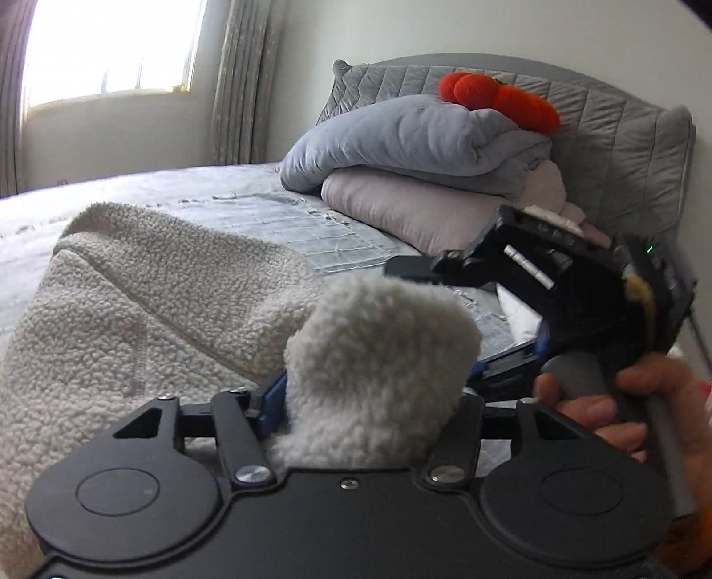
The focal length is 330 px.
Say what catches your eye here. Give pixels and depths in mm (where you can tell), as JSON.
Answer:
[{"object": "orange plush toy", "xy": [499, 98], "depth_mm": 653}, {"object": "quilted headboard", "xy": [623, 143]}, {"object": "grey bedspread", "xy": [276, 223], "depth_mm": 745}, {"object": "cream fleece garment", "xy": [147, 290]}]

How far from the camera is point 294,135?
208.5 cm

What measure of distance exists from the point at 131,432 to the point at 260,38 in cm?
270.7

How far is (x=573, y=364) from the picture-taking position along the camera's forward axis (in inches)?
5.62

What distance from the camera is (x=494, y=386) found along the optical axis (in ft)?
0.666

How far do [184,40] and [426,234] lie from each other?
2.570 metres

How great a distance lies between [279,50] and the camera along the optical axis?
200.0 cm

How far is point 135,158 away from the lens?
6.048 feet

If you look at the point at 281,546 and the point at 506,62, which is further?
the point at 506,62

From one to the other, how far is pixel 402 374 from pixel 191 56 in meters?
2.782

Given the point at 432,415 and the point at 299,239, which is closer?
the point at 432,415

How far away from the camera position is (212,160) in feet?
6.948

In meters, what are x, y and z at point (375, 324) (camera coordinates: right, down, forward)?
(0.006, 0.006, 0.086)

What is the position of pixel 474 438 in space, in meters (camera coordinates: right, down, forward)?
(0.031, 0.034, 0.074)

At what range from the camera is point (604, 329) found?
133mm

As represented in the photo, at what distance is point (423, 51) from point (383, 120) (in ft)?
2.940

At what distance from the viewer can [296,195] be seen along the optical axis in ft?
3.325

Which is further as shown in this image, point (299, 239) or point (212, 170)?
point (212, 170)
